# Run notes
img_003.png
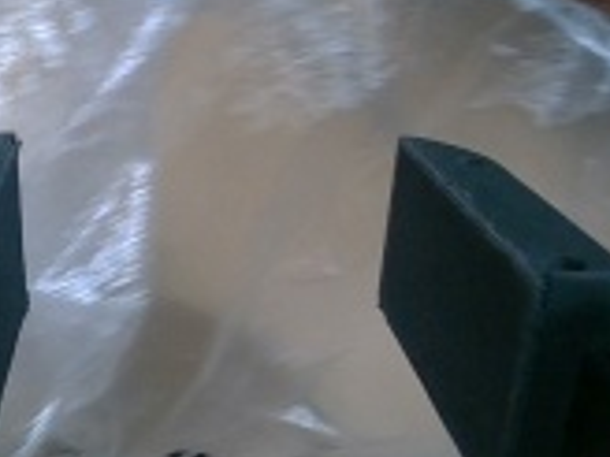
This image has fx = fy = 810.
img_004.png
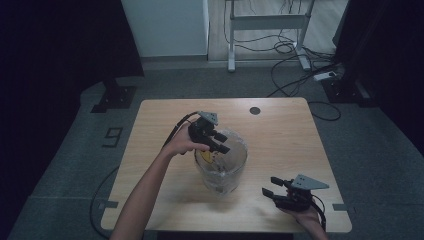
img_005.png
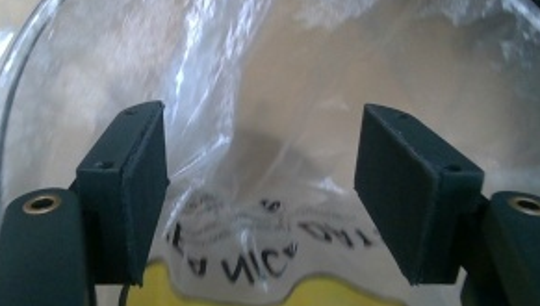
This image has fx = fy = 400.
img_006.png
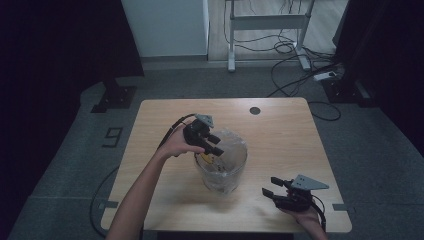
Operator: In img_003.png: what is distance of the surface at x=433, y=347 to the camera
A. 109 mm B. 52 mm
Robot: A.
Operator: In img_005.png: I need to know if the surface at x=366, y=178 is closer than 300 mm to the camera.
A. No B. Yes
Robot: B.
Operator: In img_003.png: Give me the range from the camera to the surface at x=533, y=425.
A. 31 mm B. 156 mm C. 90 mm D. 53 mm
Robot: C.
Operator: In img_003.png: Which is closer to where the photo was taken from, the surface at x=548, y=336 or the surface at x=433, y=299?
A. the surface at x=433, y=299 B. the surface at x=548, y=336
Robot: B.
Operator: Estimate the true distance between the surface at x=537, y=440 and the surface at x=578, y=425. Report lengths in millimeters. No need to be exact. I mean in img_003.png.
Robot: 4 mm
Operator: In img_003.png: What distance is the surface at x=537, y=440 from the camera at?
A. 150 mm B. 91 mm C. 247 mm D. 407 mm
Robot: B.
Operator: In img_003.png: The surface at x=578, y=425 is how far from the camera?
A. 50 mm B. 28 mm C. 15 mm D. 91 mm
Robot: D.
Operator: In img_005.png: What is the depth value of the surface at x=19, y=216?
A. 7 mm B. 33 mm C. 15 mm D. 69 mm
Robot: D.
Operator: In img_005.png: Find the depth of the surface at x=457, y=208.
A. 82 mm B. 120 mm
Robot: A.
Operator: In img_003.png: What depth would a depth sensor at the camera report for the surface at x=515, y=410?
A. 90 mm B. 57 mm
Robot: A.
